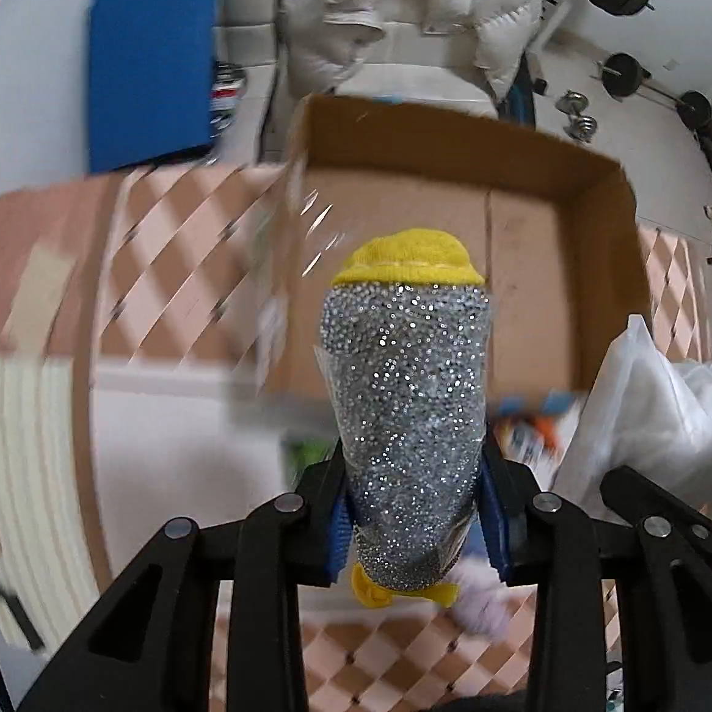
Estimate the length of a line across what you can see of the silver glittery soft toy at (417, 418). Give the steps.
True size: about 3.5 cm
Edge pixels: (336, 414), (484, 422)
Size in pixels = sqrt((484 - 336)^2 + (422 - 414)^2) = 148 px
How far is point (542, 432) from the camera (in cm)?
33.0
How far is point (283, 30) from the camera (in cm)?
56.6
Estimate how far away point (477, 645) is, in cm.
30.1
